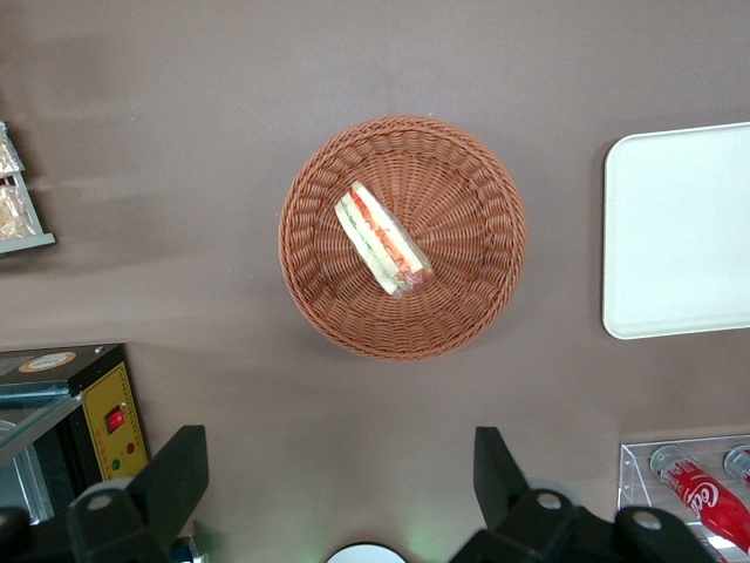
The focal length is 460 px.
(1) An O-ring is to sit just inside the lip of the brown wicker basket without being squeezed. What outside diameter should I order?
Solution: about 0.273 m
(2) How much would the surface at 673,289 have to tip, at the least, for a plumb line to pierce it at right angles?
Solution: about 0°
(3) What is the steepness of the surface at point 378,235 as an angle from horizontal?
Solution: about 42°
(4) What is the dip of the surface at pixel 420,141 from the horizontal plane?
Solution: about 63°
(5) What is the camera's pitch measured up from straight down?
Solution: about 14°
